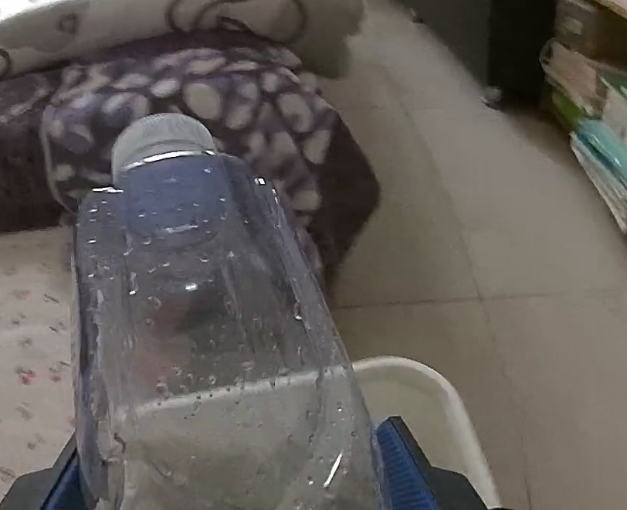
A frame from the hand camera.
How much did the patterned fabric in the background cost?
Can't tell from the photo
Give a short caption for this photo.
Clear bottle held above a bin
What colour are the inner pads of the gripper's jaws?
Blue
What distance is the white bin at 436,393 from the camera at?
27.8 centimetres or so.
